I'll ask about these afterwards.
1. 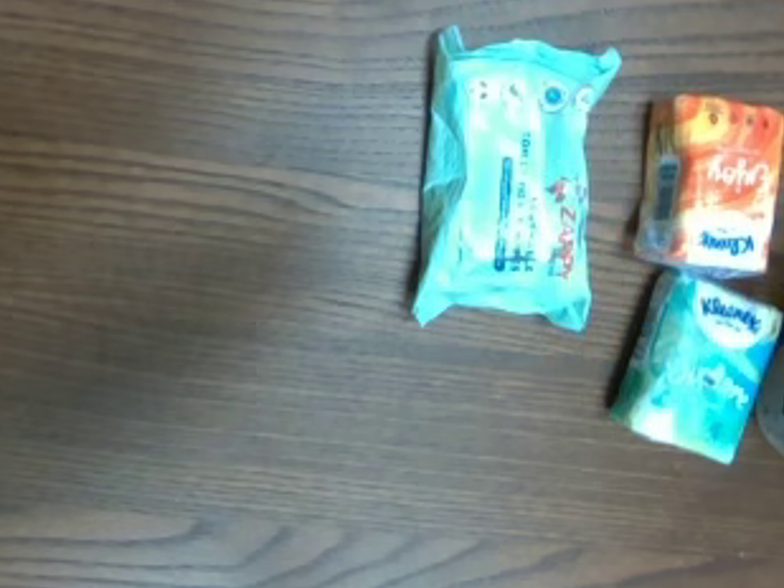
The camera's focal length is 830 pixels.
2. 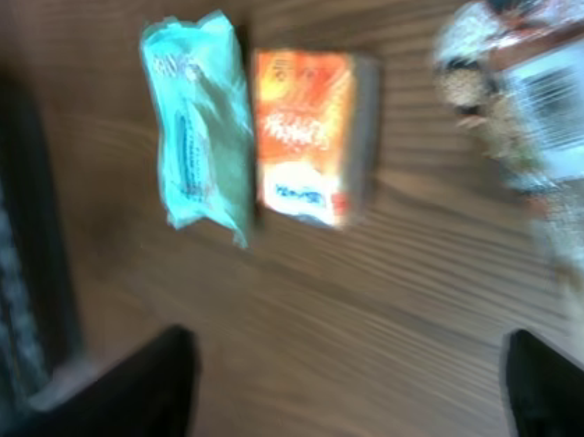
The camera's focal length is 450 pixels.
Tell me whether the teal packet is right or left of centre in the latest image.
left
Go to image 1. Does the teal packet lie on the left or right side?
right
